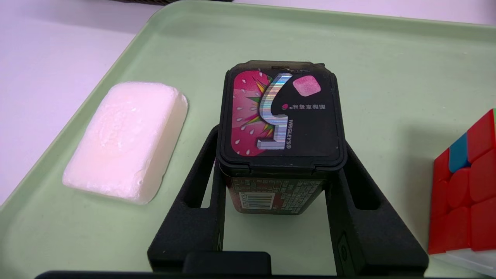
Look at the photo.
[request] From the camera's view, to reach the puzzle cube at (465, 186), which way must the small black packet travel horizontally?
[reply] right
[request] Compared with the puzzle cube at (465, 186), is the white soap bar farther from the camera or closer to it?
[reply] farther
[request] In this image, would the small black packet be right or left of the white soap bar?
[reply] right
